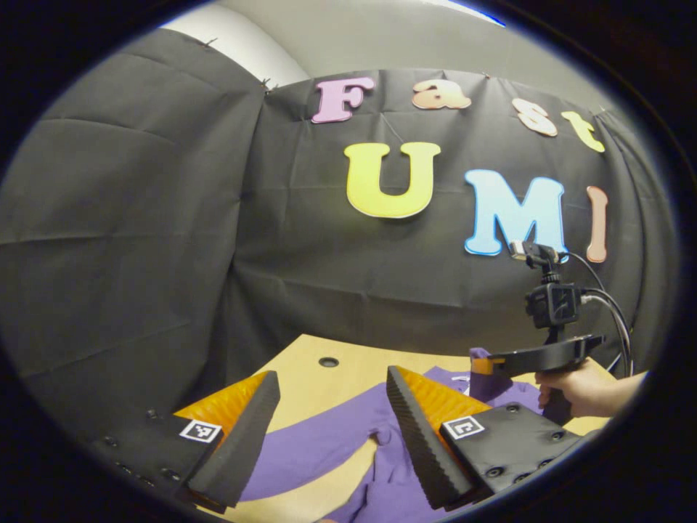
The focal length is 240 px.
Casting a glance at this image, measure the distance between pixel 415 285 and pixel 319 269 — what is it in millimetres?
347

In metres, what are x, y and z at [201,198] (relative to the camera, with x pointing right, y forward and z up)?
(-0.605, 0.792, 0.302)

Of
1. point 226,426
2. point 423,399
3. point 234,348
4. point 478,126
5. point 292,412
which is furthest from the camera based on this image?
point 234,348

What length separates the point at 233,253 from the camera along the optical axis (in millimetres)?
1000

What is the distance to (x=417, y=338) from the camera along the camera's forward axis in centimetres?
70.4

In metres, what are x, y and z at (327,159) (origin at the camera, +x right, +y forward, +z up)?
(-0.077, 0.849, 0.466)

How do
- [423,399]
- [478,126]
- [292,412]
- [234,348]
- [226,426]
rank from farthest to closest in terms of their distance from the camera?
[234,348] > [478,126] > [292,412] > [423,399] > [226,426]

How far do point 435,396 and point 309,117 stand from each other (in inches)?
47.84

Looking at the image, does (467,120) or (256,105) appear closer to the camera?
(467,120)

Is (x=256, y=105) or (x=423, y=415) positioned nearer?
(x=423, y=415)

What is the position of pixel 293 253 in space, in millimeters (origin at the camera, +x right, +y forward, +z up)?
(-211, 877, 37)

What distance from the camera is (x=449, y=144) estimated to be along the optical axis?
66.3 cm

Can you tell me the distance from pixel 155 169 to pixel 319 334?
36.69 inches

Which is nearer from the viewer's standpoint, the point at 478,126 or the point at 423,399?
the point at 423,399

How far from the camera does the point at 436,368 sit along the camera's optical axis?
1.853ft

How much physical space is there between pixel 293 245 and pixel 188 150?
0.65 meters

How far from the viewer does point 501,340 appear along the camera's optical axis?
2.016 feet

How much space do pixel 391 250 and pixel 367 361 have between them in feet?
1.31

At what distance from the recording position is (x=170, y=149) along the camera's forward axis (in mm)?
578

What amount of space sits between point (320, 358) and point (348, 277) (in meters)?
0.32

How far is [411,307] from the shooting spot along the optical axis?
2.339ft

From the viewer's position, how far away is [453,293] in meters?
0.67

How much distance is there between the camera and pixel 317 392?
450 mm
